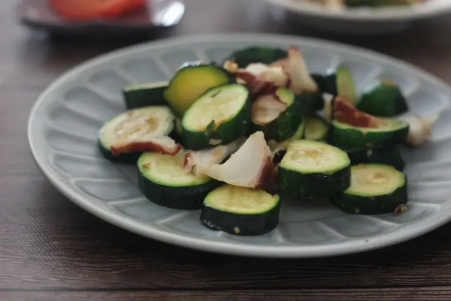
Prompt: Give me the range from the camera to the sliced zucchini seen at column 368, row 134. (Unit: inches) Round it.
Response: Around 15 in.

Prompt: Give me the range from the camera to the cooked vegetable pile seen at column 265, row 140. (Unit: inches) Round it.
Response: Around 15 in.

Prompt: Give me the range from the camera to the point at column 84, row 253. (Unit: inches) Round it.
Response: Around 13 in.

